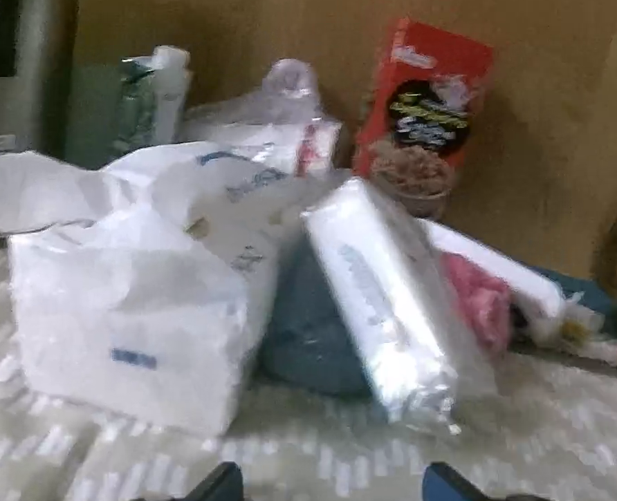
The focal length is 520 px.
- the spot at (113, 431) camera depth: 15.9 cm
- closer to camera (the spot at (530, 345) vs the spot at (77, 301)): the spot at (77, 301)
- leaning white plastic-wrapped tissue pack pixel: (384, 301)
